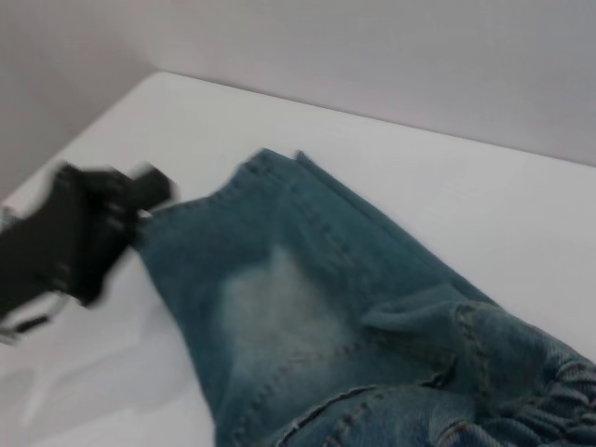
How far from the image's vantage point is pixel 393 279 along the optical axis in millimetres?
416

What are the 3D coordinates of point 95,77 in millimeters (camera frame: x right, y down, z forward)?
(-402, -284, 1097)

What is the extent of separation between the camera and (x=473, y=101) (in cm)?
45.5

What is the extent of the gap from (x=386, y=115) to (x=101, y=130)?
44.8 cm

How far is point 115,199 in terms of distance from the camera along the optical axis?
402 mm

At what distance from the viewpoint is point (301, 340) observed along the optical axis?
418 millimetres

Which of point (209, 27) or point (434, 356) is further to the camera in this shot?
point (209, 27)

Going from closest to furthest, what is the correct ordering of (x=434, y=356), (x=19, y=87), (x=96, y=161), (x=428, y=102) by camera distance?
1. (x=434, y=356)
2. (x=428, y=102)
3. (x=96, y=161)
4. (x=19, y=87)

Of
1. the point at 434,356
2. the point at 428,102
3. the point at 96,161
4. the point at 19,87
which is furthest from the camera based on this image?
the point at 19,87

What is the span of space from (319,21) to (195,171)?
23.0 centimetres

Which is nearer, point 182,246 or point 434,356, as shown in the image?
point 434,356

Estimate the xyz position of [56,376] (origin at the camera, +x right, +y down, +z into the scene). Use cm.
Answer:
(-22.3, 13.7, 51.2)

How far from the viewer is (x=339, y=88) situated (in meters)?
0.570

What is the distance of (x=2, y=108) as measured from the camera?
155.3cm

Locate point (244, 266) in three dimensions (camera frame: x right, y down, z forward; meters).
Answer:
(-0.053, 0.037, 0.496)

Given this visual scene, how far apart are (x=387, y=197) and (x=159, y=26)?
420 millimetres

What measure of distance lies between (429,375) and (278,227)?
0.689 ft

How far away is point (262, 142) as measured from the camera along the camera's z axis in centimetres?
63.0

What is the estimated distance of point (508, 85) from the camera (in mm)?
418

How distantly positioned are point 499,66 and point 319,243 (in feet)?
0.632

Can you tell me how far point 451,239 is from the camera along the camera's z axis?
435 millimetres

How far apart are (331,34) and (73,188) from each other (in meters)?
0.262
